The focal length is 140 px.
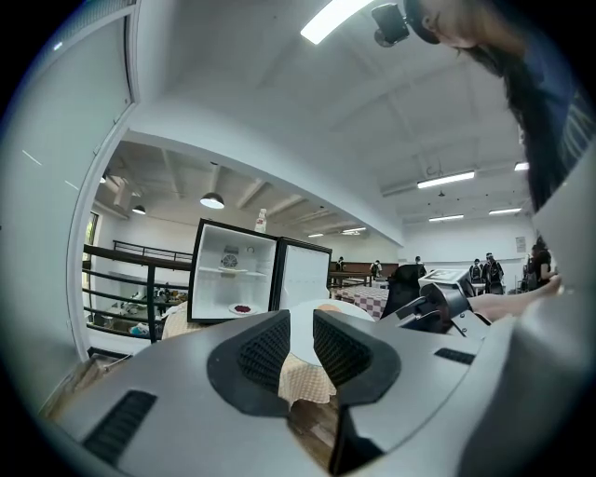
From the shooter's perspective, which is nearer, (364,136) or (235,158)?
(235,158)

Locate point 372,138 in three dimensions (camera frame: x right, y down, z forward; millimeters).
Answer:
(1433, -1991, 2217)

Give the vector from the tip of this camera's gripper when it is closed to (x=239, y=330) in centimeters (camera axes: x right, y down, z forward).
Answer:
(-4.3, -0.1, -4.0)

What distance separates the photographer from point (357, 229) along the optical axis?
5.365 metres

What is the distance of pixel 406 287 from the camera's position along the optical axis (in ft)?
3.243

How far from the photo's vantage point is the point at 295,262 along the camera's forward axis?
794mm

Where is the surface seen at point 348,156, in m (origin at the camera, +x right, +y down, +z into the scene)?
(1.090, -1.846, 2.770)

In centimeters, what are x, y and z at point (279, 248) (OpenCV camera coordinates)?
(-10.8, 4.6, 75.8)

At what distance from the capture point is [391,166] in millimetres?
2816

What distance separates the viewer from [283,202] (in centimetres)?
456.4

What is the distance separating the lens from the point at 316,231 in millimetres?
5485

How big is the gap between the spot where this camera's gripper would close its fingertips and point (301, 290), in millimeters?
727

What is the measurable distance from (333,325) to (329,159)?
2.884m

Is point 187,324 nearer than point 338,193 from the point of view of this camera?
Yes

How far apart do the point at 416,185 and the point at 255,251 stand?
4491mm

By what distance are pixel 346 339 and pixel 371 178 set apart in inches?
167.36

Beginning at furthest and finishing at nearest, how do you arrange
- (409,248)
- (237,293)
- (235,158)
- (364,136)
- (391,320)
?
1. (409,248)
2. (364,136)
3. (235,158)
4. (237,293)
5. (391,320)

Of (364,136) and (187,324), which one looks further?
(364,136)

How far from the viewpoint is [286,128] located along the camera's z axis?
187.2 cm

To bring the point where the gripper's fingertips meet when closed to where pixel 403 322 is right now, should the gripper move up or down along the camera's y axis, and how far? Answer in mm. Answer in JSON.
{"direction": "down", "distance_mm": 54}

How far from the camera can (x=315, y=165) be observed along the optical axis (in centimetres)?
218.4

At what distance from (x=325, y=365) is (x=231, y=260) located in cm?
85.1

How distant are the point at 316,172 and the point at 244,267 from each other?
1.948 meters

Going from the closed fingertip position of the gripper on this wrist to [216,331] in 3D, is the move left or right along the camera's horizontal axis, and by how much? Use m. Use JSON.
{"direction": "left", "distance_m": 0.056}

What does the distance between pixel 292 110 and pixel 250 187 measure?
2616 mm

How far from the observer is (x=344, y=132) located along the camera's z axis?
7.264ft

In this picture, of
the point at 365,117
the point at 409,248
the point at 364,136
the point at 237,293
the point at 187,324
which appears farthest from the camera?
the point at 409,248
